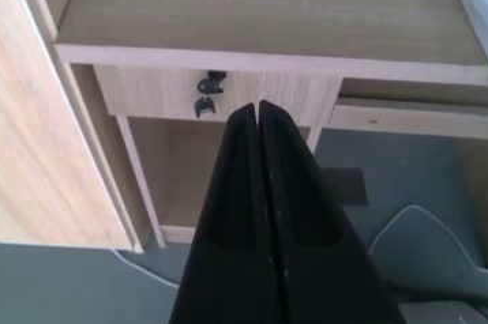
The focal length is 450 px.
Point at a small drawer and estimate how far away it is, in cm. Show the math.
Pixel: (147, 93)
Endpoints: (103, 90), (334, 101)
Size in pixels = √((334 - 103)² + (101 - 90)²) = 231 px
Actual size ≈ 27.3 cm
Depth = focal length · actual size / size in pixels = 450 · 27.3 / 231 = 53.2 cm
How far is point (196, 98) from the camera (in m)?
0.526
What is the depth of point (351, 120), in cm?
54.6
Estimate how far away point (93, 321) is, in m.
0.961
